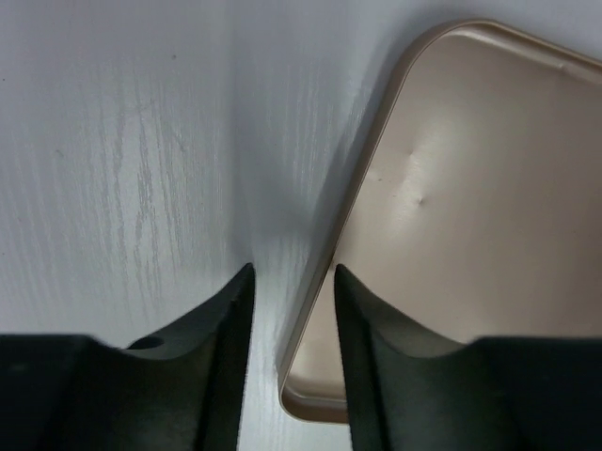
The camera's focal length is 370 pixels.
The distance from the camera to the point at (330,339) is 7 inches.
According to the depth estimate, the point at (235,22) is 4 inches from the camera.
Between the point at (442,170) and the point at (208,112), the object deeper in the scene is the point at (442,170).
